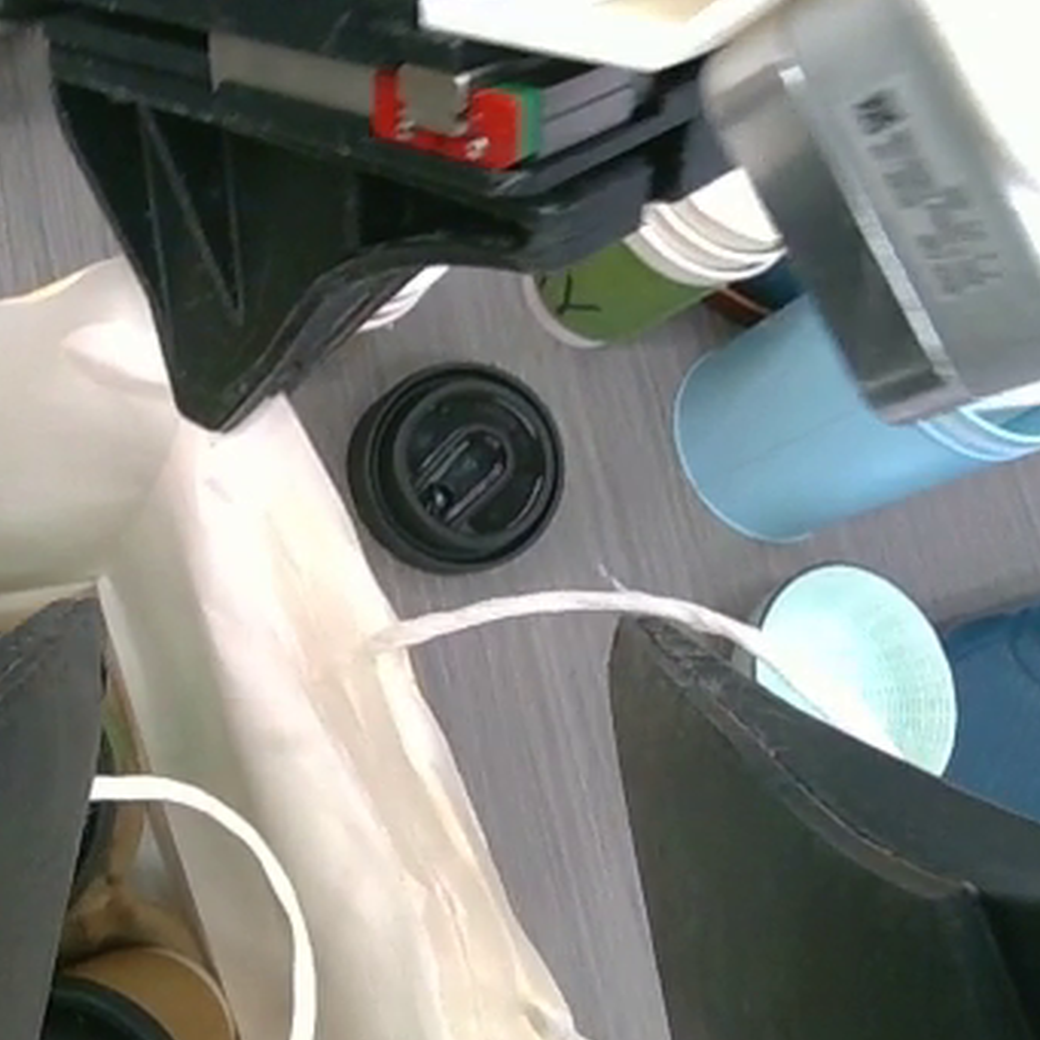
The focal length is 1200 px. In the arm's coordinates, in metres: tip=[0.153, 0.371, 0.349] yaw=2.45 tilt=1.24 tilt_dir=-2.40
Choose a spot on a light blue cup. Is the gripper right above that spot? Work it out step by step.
Light blue cup: pixel (785, 449)
Spot straight below the gripper: (49, 828)
Error right in the image ≈ 0.298 m
Error up in the image ≈ 0.167 m
Image right, in the arm's axes = (cos(yaw), sin(yaw)) = (cos(2.45), sin(2.45)) = (-0.770, 0.638)
Image up, in the arm's axes = (-sin(yaw), cos(yaw)) = (-0.638, -0.770)
Move = error right * image right + error up * image up = 0.298 * (-0.770, 0.638) + 0.167 * (-0.638, -0.770) = (-0.336, 0.062) m
Target = tip + move = (0.153, 0.371) + (-0.336, 0.062) = (-0.183, 0.433) m
Distance to move = sqrt((-0.336)^2 + 0.062^2) = 0.342 m
Lined up (within 0.02 m)? 0.342 >= 0.02, so no
